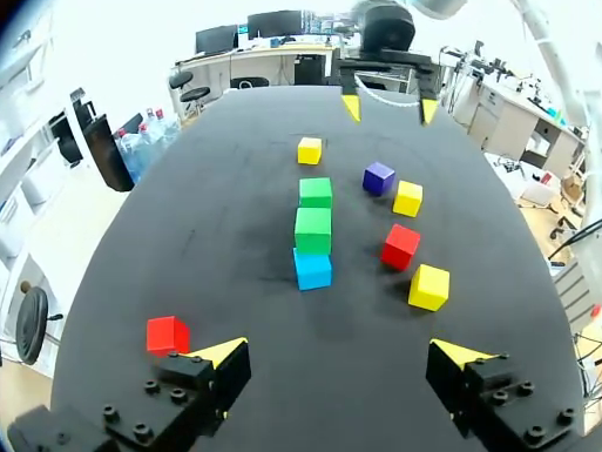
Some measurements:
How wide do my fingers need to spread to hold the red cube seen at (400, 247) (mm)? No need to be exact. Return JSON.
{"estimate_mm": 29}
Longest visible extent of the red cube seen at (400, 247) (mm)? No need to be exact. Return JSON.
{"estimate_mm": 43}
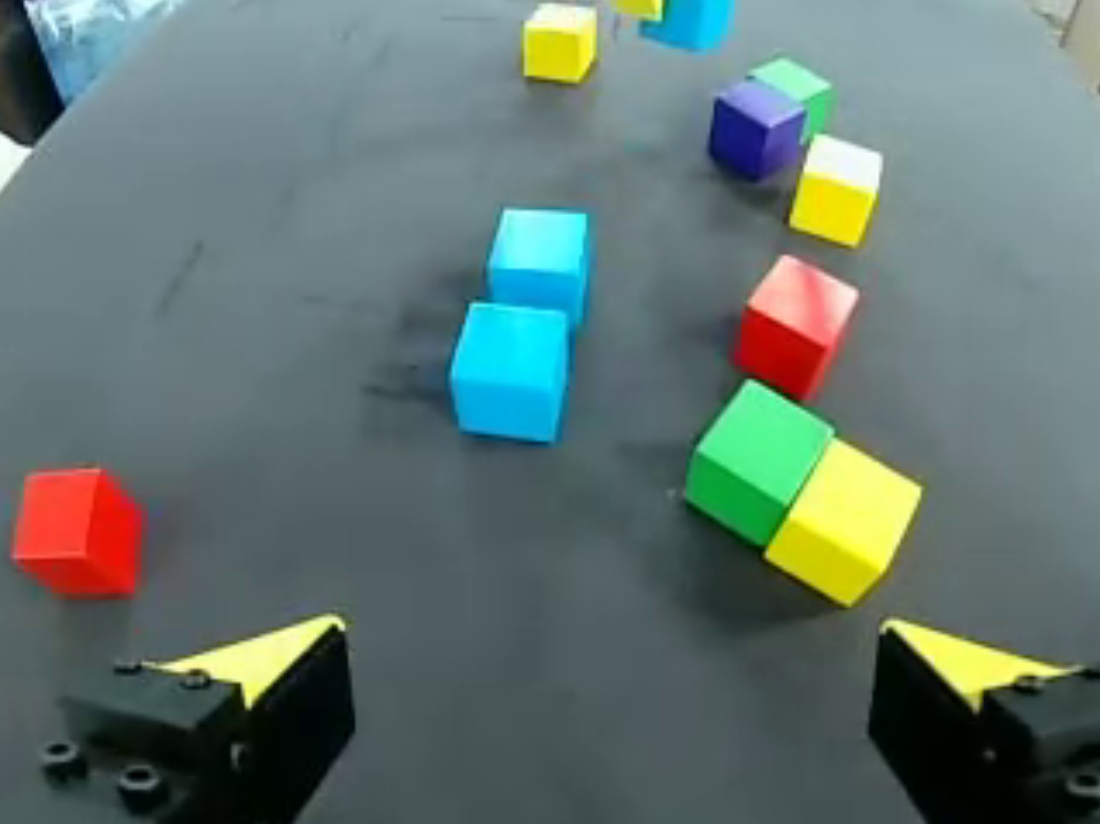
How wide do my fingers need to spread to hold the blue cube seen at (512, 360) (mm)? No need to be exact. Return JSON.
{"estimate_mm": 33}
